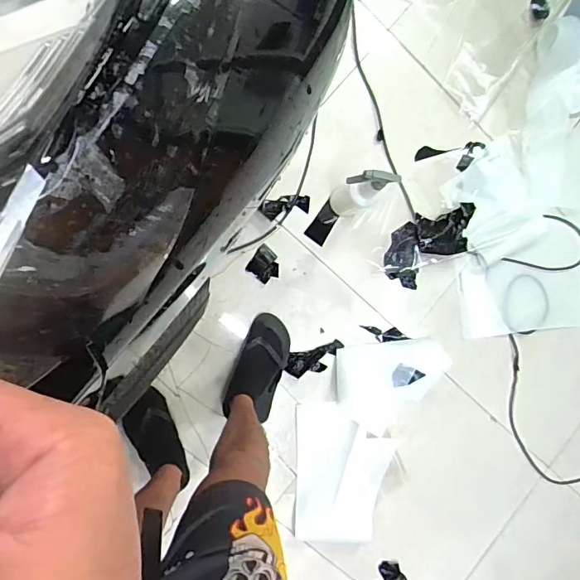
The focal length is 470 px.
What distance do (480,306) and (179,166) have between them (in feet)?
4.206

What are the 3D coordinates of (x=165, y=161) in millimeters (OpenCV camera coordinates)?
(-60, -62, 227)

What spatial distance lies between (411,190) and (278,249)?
406 millimetres

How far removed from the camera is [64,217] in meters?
0.199

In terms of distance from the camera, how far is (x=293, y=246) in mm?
1233

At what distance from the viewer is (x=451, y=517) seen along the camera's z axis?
52.24 inches

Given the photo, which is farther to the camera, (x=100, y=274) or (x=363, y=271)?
(x=363, y=271)

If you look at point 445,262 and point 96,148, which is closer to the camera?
point 96,148

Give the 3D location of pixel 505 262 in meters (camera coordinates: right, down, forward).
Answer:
(0.607, -0.078, 1.314)

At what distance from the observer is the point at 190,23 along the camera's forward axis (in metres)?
0.220

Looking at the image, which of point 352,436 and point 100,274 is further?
point 352,436

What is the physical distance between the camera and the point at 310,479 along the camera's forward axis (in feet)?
4.078

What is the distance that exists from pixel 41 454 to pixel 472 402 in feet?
4.400

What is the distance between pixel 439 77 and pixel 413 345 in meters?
0.749

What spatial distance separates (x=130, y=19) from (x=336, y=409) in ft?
3.768

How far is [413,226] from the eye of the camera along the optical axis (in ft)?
4.202

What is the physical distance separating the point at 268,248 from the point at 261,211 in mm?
98

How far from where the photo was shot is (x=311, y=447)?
1.247 m

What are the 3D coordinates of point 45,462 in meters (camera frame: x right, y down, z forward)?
(-0.073, 0.051, 0.139)

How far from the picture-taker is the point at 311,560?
123.8 cm

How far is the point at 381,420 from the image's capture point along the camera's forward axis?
126.6 centimetres
